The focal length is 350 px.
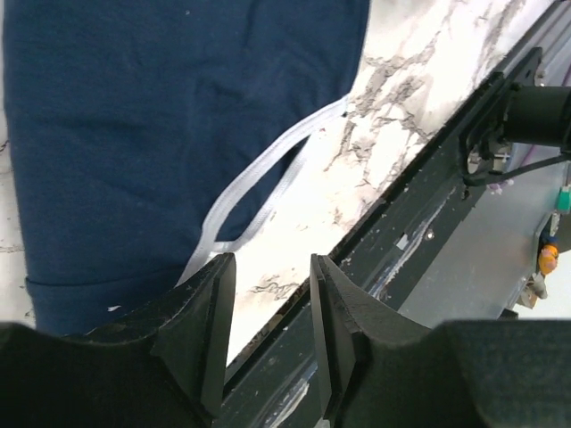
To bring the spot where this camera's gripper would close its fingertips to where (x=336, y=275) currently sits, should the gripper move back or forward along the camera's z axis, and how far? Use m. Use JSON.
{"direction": "back", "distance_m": 0.035}

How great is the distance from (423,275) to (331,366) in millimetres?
334

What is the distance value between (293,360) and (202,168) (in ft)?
0.590

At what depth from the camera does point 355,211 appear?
0.271 metres

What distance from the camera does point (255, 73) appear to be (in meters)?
0.164

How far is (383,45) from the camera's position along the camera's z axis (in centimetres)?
23.8

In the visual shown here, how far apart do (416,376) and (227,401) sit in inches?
9.07

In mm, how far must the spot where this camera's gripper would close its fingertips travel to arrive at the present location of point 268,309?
96

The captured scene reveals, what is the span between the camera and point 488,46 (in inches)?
13.65

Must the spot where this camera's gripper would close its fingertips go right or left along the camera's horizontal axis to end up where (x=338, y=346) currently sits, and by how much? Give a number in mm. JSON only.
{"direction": "right", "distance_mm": 17}

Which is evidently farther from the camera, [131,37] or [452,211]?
[452,211]

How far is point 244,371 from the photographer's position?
0.240 metres

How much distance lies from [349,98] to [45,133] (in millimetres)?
174

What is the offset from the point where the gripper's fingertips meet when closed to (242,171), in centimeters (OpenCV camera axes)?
(-1.7, -4.2, 2.8)

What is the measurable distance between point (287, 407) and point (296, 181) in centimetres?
18.6

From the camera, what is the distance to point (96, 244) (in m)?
0.128

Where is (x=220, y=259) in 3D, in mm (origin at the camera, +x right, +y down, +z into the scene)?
(-26, 16, 132)

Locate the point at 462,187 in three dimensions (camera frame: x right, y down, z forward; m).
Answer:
(0.197, -0.035, 0.393)

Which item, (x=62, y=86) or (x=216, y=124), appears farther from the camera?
(x=216, y=124)

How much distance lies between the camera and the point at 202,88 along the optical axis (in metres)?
0.147

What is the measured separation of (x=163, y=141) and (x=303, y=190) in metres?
0.105

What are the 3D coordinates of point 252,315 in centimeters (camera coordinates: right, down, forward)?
(-2.4, 6.3, 22.6)

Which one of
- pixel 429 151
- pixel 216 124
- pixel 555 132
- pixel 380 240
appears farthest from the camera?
pixel 555 132

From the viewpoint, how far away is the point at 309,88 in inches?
7.46

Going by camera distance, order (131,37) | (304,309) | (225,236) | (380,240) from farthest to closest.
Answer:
(380,240)
(304,309)
(225,236)
(131,37)

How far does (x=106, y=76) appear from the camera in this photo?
12.0cm

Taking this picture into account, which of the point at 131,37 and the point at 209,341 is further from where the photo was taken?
the point at 131,37
